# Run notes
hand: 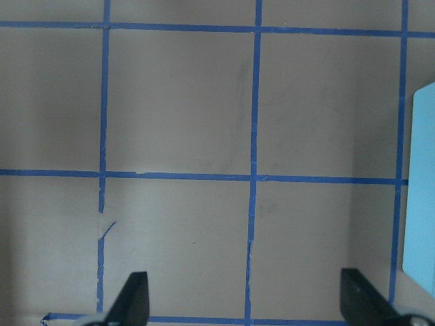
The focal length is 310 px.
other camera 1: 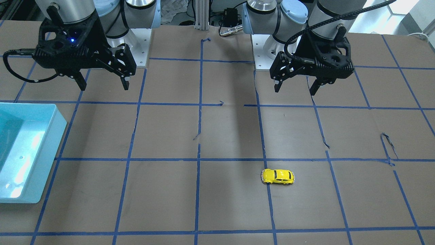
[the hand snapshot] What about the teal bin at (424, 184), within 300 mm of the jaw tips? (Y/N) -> N.
